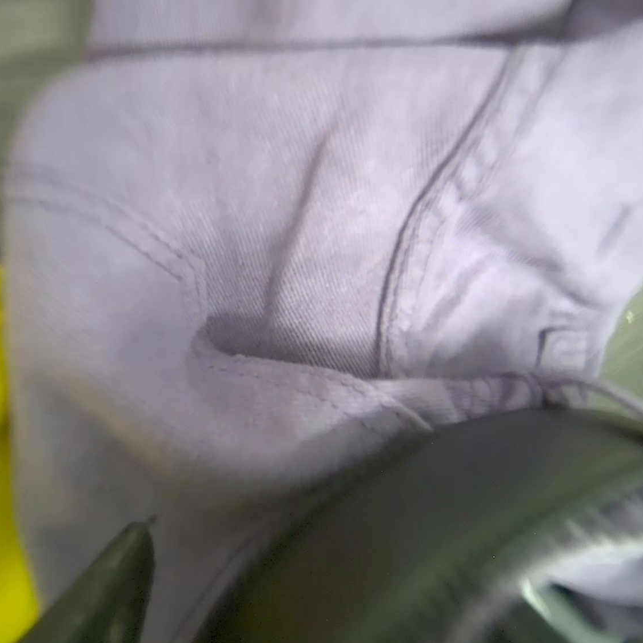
From the wrist camera, does the black belt at [435, 522] show up left or right of the gripper? Tell me briefly.
=> Hmm, right.
To have my jaws aim straight at the black belt at [435, 522], which way in my camera view: up or down? Tell me briefly.
=> It's up.
